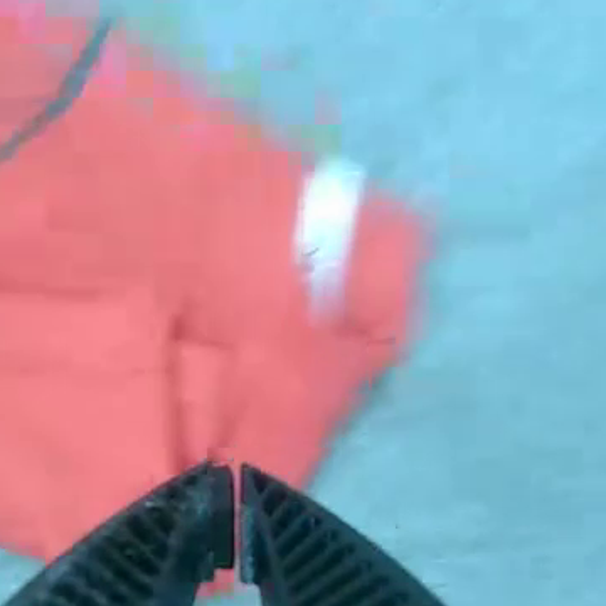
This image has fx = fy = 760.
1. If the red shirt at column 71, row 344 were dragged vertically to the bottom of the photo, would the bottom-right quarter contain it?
no
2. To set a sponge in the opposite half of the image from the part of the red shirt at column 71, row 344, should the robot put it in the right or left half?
right
